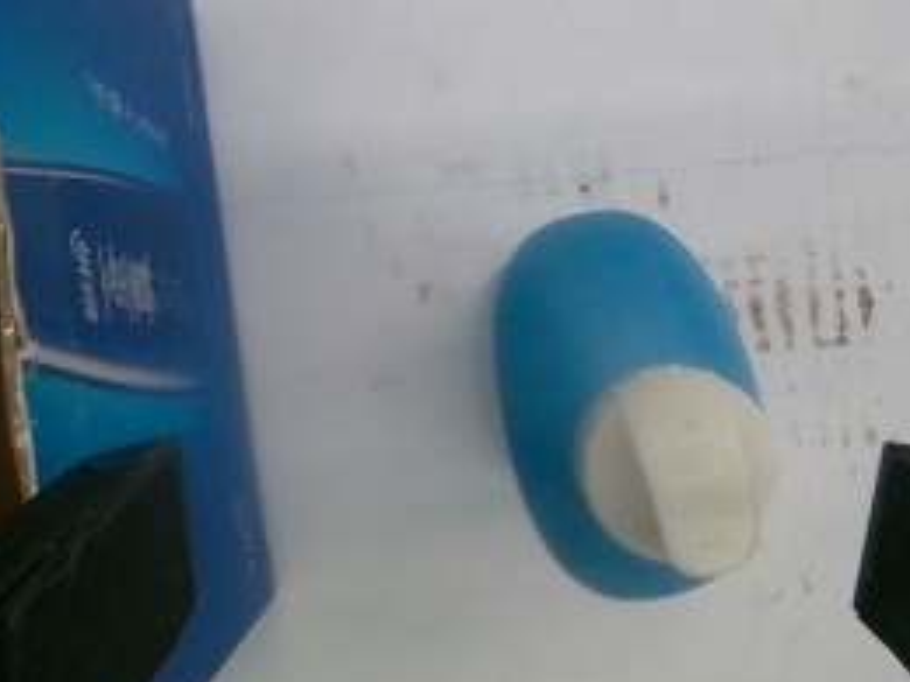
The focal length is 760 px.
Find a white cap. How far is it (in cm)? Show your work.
Pixel: (677, 445)
Endpoints: (582, 440), (771, 494)
Apparent size = √((771 − 582)² + (494 − 440)²) = 197 px
Real size ≈ 3.1 cm
Depth = focal length × real size / apparent size = 760 × 3.1 / 197 = 12.0 cm
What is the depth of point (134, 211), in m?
0.21
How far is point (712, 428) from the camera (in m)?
0.12
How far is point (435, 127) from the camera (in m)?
0.30
